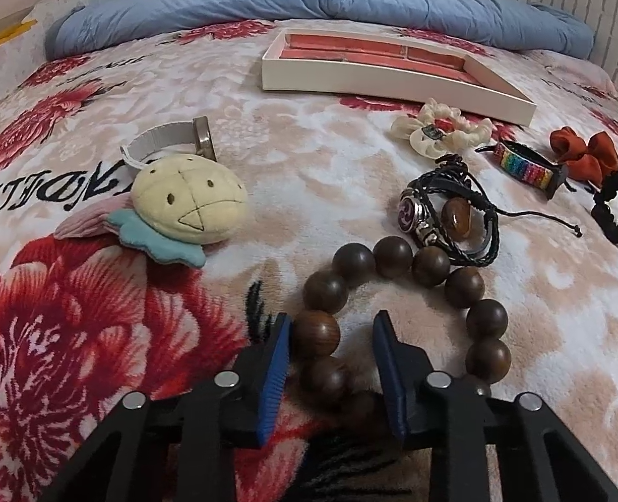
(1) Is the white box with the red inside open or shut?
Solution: Open, with no lid on
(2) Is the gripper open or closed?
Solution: The gripper is open, with a gap between its jaws.
(3) Depth-wise, point <295, 299> or the rolled blue duvet located at <321, 5>: which comes first?
Solution: point <295, 299>
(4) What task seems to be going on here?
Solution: The gripper seems to be about to pick up the brown beaded bracelet.
